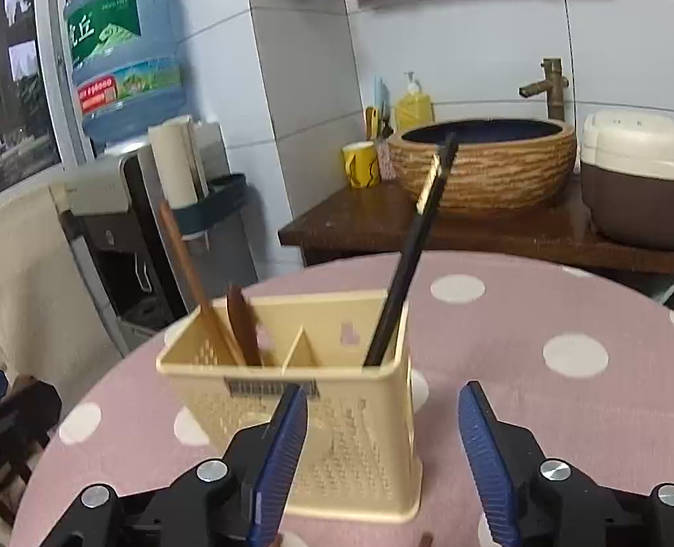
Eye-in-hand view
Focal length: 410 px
> Which is farther away in this picture, the point at (551,324) or the point at (525,225)? Tell me briefly.
The point at (525,225) is the farther one.
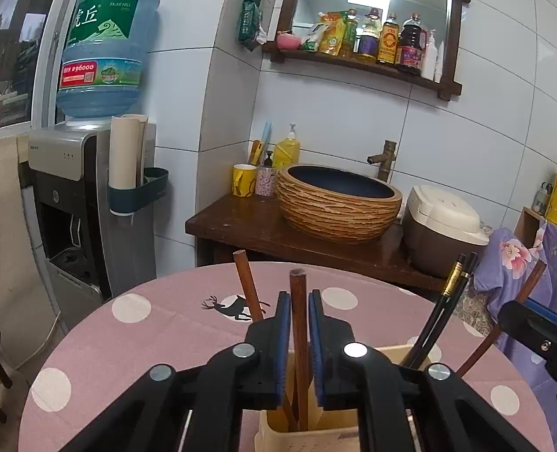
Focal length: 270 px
> Which is farther away in this picture, the point at (163,262) or the point at (373,414)? Tell me briefly.
The point at (163,262) is the farther one.
